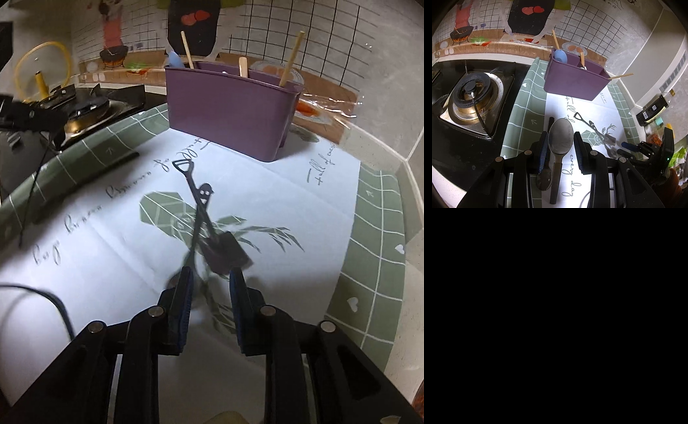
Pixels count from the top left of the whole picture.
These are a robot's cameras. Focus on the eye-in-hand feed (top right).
Measured from the camera, the purple utensil holder at (574, 80) is 0.254m away.
The depth at the tiled wall at (592, 29) is 0.285m.
In this image, the depth of the large metal spoon at (561, 137) is roughly 0.122m.
The distance from the camera to the blue spoon at (560, 55) is 0.199m.
Of point (614, 101) and the mat at (526, 112), the one nearer the lens is the mat at (526, 112).
The distance between the lens and point (543, 65) is 0.361m.
